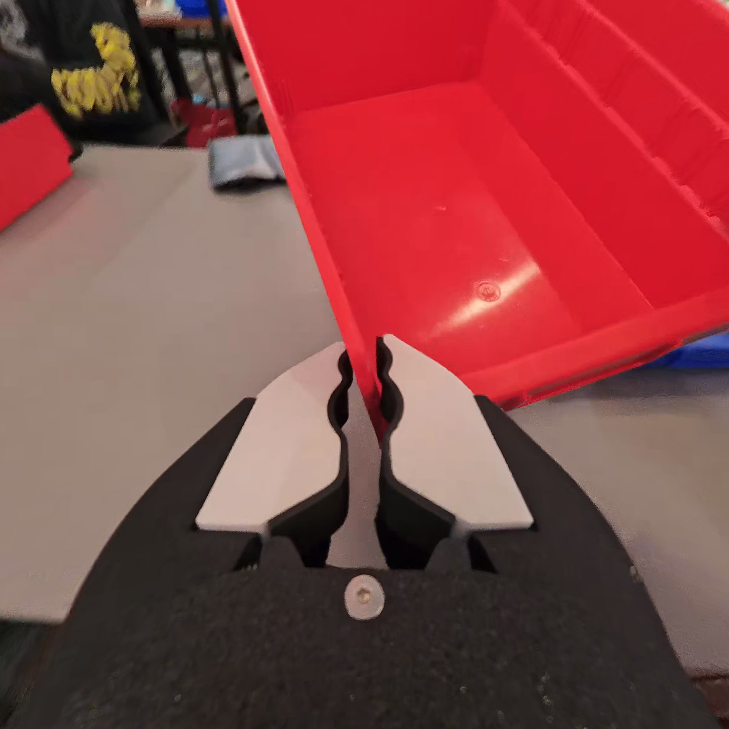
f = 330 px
Which one is more distant from the lens: the table at pixel (123, 313) or the dark shirt at pixel (80, 55)? Return JSON. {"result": "dark shirt"}
Depth estimate for the surface at (226, 22), please. [m] Return JSON. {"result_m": 1.571}
Is the surface at (437, 195) out past 0.1 m from the camera? Return JSON. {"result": true}
